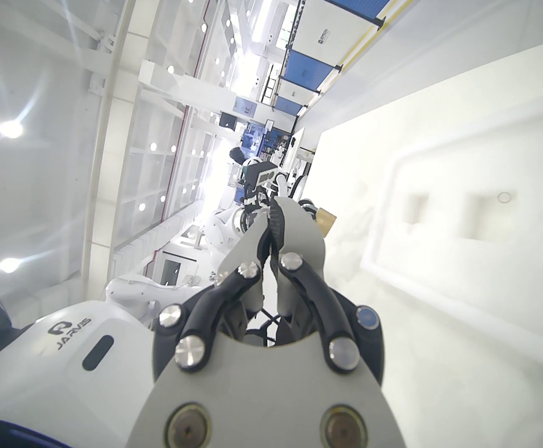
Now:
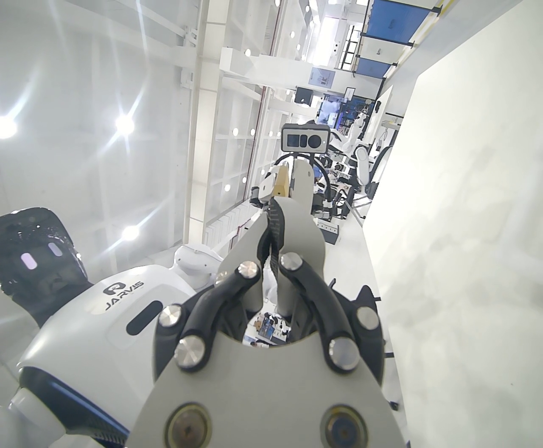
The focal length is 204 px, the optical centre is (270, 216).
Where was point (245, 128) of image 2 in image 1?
[165, 144]
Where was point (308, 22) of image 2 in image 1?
[232, 53]
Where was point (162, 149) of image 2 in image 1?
[59, 159]
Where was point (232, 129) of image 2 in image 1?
[150, 144]
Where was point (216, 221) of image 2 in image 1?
[126, 246]
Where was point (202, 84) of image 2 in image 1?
[116, 93]
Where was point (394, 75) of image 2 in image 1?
[305, 115]
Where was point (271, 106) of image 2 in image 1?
[194, 125]
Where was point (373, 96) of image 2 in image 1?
[289, 130]
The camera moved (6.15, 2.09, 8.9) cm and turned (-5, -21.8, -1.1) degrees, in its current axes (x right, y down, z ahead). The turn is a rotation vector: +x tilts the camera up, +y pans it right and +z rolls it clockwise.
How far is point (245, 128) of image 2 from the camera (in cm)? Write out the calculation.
In image 1: (165, 144)
Lens distortion: small
Corrected for the turn = (165, 144) rotated by (5, 21.8, 1.1) degrees = (250, 131)
Disparity in x = 250 - 245 = 5 px, too small to triangulate
Estimated depth ≈ 534.8 cm
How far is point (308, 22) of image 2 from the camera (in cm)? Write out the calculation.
In image 1: (232, 53)
Lens distortion: too large to triangulate
Estimated depth ≈ 525.6 cm
